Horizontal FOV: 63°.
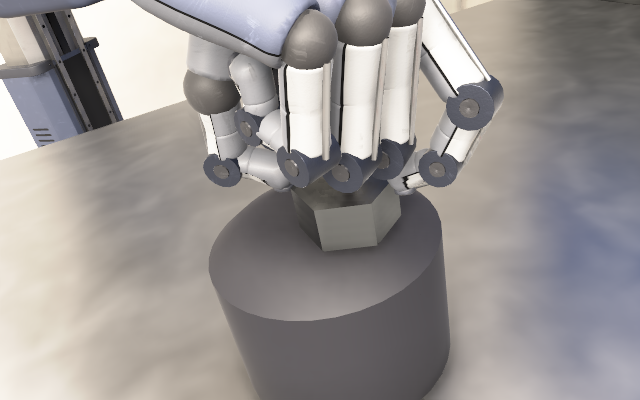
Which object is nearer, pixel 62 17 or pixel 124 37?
pixel 62 17

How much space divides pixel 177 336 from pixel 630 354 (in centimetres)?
23.8

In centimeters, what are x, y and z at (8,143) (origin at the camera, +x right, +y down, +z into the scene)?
(-129.7, -23.5, 215.6)

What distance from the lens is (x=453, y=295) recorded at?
0.959 feet

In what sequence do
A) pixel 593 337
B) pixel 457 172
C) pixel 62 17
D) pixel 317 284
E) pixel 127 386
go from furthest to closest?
pixel 62 17 → pixel 127 386 → pixel 593 337 → pixel 317 284 → pixel 457 172

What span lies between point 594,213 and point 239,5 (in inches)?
11.38

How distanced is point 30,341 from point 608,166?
40.8 cm

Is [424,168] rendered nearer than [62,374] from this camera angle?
Yes

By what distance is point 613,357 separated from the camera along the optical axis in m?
0.240

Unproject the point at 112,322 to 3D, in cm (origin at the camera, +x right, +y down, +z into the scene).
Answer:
(-13.1, 7.8, 32.8)

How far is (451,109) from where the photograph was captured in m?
0.171

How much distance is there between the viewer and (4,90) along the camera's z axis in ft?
6.790

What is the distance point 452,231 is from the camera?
34.1 centimetres

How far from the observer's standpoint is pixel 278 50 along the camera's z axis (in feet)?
0.403

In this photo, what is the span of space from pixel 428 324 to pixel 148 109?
230.6cm

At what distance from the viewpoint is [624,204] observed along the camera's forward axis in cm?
33.1

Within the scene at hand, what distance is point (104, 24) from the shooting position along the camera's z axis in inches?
83.34

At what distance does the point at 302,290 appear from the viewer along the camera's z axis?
0.666 ft

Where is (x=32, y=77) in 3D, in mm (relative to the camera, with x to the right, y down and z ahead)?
(-478, -204, 862)

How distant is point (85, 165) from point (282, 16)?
497 mm

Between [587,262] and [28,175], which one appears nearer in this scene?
[587,262]

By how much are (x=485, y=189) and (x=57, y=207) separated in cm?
37.9

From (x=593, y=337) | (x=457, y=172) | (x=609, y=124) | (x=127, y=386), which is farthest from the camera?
(x=609, y=124)
